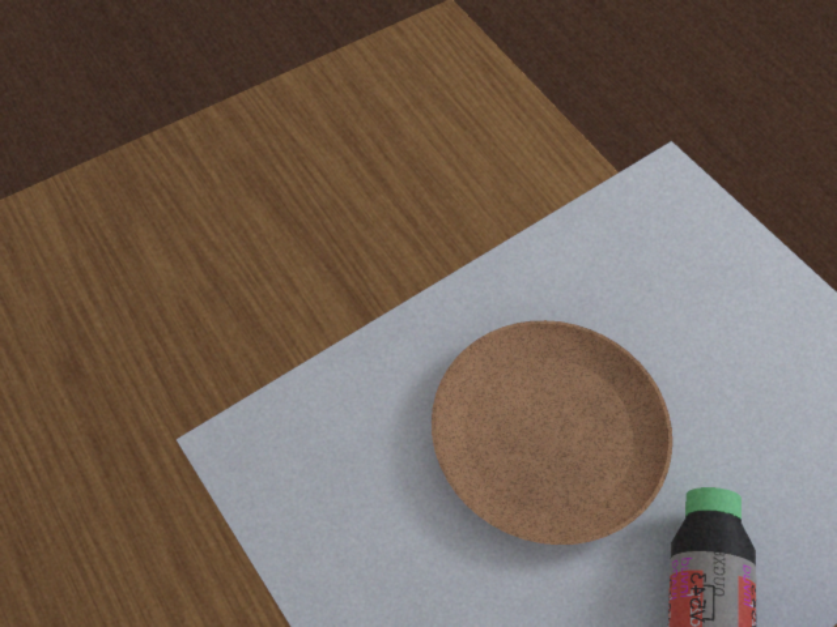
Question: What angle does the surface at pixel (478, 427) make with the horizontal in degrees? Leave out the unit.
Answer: 0

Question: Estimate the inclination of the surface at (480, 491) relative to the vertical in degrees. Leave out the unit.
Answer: 65

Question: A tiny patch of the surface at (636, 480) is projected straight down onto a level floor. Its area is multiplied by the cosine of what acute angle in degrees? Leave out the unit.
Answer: 25

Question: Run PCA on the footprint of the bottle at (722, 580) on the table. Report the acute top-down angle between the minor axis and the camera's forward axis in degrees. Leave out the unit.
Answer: 80

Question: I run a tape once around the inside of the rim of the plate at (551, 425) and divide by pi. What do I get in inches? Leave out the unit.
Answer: 5.5

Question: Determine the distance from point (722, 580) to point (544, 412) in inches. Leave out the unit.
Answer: 5.6

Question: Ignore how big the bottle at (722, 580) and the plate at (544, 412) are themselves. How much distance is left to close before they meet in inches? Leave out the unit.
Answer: 0.5

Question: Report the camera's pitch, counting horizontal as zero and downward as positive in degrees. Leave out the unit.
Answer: 60

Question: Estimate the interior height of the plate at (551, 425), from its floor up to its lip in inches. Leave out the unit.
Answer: 0.5

